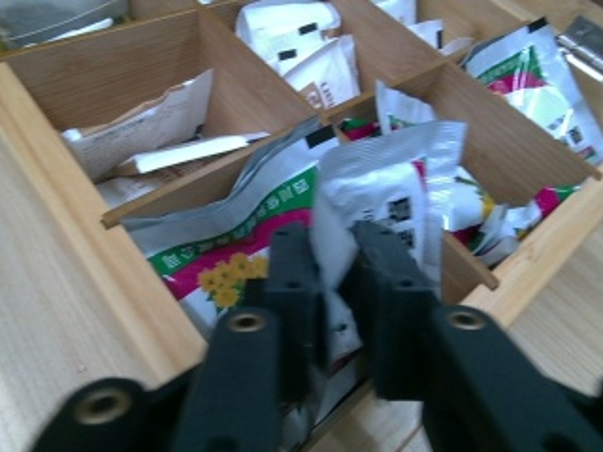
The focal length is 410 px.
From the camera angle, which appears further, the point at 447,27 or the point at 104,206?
the point at 447,27

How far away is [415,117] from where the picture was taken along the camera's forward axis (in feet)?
0.522

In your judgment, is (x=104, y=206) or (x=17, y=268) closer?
(x=104, y=206)

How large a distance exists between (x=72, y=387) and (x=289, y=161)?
110 mm

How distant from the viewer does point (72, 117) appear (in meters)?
0.147

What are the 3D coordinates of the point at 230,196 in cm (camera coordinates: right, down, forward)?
(-1.9, -0.8, 10.9)

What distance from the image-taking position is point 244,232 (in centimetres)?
11.6

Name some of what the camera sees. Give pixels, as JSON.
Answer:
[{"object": "thin white sachet", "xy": [374, 202]}]

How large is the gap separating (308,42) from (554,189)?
111 mm

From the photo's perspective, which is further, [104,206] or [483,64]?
[483,64]

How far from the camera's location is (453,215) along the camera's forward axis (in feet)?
0.438

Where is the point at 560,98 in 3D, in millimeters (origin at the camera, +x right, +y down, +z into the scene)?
(118, -58, 187)

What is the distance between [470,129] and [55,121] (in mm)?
158

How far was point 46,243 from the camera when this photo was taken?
0.556 ft

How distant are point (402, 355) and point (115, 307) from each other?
0.060 meters

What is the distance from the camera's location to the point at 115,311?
0.087 meters

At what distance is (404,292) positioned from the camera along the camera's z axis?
70 millimetres

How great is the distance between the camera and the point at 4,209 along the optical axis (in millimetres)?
174
